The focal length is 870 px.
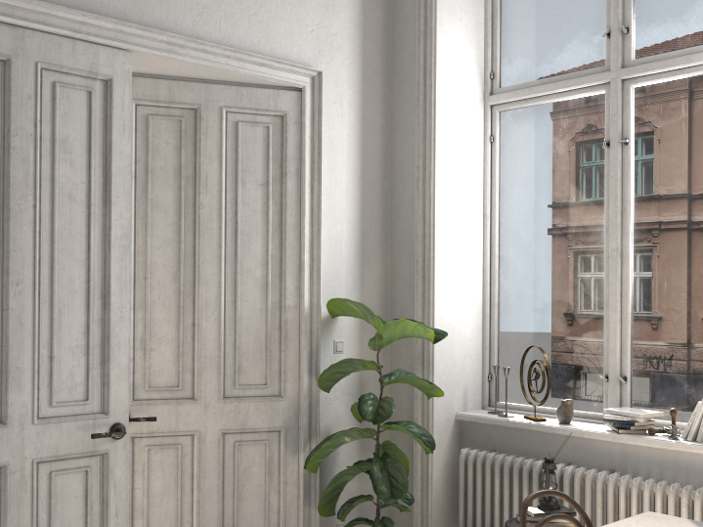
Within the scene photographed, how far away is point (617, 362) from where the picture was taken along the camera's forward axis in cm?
478

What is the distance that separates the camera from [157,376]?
462 centimetres

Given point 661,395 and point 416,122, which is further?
point 416,122

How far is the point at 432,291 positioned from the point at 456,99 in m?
1.18

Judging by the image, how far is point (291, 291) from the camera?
16.0ft

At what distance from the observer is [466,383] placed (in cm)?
532

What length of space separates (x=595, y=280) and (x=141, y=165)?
8.53 feet

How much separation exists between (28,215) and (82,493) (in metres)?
1.31

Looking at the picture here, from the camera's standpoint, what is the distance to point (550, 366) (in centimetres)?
513

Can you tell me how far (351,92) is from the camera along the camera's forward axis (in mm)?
5203

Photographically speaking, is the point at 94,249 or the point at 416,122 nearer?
the point at 94,249

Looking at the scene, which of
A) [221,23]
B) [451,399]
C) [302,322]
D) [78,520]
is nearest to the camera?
[78,520]

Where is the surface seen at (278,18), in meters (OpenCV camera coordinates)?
(-0.41, -1.35, 4.82)

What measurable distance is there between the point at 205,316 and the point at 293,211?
2.53 ft

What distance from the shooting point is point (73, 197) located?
3.99 m

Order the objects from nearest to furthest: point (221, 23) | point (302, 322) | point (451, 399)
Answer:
point (221, 23) → point (302, 322) → point (451, 399)

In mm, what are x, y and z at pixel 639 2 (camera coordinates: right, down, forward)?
(1566, -1417, 4820)

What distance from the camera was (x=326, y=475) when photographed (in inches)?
196

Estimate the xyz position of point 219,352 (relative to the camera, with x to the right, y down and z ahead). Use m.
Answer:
(-0.72, 0.49, 4.72)

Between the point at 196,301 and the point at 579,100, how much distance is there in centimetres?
247

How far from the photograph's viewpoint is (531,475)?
4.76m

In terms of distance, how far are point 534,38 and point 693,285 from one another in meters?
1.79

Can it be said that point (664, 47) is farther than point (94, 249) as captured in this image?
Yes
